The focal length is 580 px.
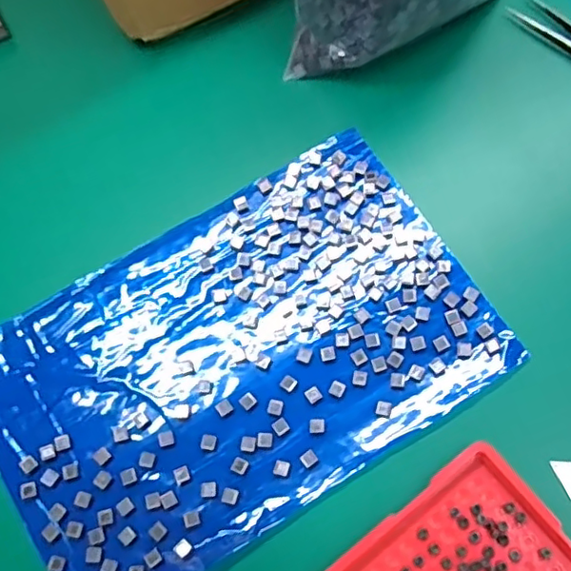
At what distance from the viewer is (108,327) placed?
0.291m

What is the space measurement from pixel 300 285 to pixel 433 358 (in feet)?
0.241

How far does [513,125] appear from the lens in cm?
33.5

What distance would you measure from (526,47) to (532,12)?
0.020 metres

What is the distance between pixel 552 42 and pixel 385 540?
275 mm

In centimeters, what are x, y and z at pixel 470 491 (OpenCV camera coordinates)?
(8.0, 8.9, 23.0)

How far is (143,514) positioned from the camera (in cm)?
24.9

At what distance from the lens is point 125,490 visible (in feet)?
0.837

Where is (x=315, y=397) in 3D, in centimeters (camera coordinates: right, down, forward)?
(1.4, 5.2, 25.8)

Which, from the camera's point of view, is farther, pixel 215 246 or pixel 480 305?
pixel 215 246

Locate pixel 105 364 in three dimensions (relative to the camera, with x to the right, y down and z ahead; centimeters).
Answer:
(-8.3, 4.0, 28.3)

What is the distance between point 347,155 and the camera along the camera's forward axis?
1.018 ft

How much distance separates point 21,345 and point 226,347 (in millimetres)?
96

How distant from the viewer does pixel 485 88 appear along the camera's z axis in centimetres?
34.4

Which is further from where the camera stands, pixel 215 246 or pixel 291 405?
pixel 215 246

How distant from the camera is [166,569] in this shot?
0.775 feet

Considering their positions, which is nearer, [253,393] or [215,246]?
[253,393]

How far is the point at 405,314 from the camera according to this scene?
27.0cm

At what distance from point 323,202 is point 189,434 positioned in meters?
0.131

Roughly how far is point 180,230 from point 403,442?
152 millimetres

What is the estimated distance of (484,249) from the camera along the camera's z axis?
342 millimetres
